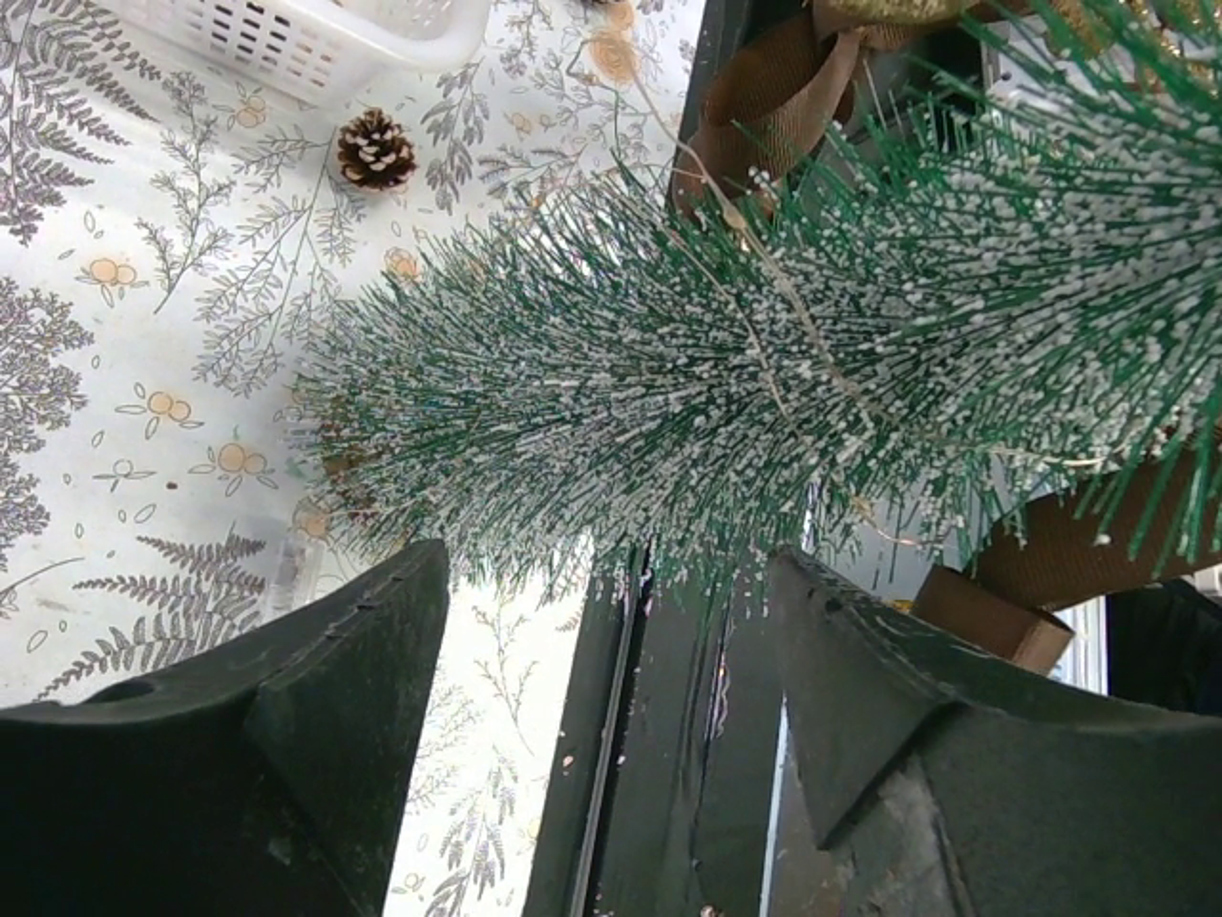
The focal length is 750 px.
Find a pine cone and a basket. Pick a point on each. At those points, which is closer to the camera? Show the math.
Pine cone: at (375, 151), depth ≈ 36.6 cm
Basket: at (316, 33), depth ≈ 28.6 cm
Comparison: 28.6 < 36.6
Closer to the camera: basket
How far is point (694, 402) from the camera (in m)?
0.153
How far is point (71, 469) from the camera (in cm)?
29.8
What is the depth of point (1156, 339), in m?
0.094
